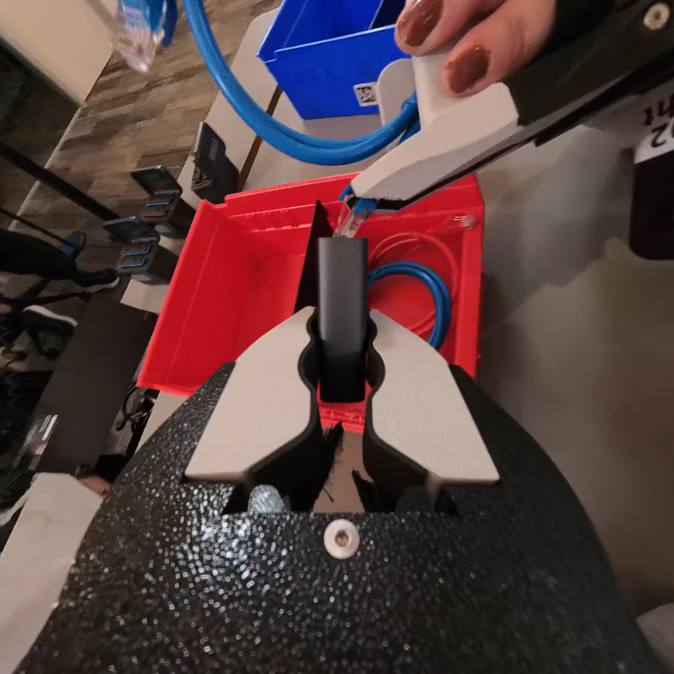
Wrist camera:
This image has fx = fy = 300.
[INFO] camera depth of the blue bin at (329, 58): 35.7 cm
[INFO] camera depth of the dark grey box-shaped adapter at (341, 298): 10.0 cm
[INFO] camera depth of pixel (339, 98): 41.1 cm
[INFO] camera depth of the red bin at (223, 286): 35.9 cm
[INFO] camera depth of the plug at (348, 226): 12.6 cm
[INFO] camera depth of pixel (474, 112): 9.3 cm
